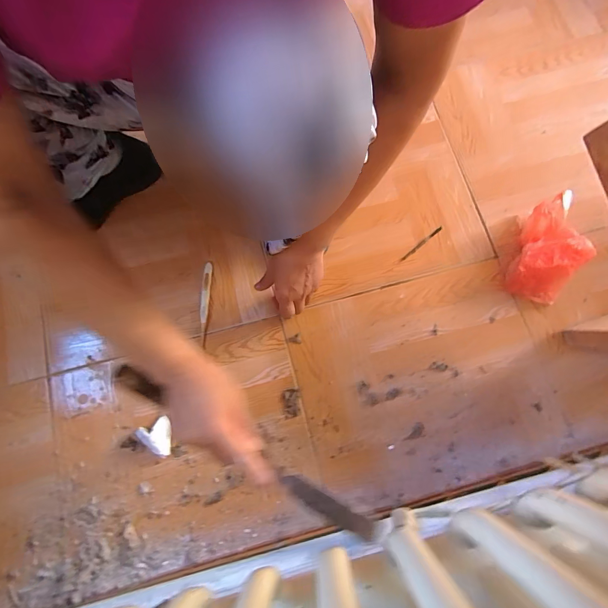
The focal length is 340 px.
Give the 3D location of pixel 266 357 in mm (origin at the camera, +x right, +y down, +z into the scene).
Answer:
(-63, 91, 573)

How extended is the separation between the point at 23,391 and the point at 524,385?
0.83 m

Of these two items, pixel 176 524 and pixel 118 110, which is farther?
pixel 176 524

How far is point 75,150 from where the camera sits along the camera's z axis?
1.570 feet

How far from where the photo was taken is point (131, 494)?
1.718 feet

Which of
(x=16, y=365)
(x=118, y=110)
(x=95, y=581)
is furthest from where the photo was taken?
(x=16, y=365)

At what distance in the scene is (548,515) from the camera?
21.5cm

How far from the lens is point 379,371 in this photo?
562mm

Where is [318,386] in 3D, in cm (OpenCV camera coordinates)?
(2.4, 13.7, 55.7)

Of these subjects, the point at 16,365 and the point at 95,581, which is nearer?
the point at 95,581

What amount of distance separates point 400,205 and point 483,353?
0.30 metres

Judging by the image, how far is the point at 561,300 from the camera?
610mm

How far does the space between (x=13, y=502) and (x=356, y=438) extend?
54.7 centimetres

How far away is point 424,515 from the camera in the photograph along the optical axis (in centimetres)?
26.9

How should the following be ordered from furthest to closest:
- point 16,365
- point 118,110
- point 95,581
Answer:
point 16,365, point 95,581, point 118,110

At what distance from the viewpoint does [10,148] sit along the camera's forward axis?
26.5 centimetres

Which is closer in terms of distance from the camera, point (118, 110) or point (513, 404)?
point (118, 110)

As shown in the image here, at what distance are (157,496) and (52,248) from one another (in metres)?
0.41

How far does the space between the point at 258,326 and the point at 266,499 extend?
274 mm

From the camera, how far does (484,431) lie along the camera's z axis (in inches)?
21.11

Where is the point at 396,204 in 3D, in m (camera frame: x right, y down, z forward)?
(0.172, -0.185, 0.630)

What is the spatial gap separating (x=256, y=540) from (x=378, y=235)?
1.774 feet

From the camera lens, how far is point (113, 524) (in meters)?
0.51
